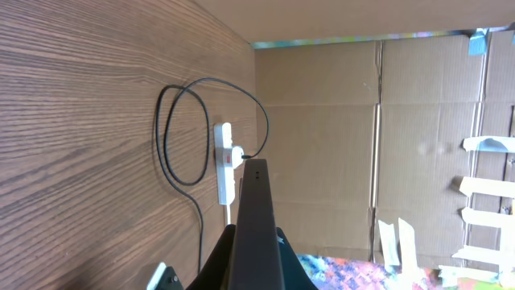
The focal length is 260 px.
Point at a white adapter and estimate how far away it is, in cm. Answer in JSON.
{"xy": [228, 153], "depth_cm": 62.6}
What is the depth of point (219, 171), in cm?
64.6
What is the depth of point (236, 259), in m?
0.069
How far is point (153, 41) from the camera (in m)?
0.406
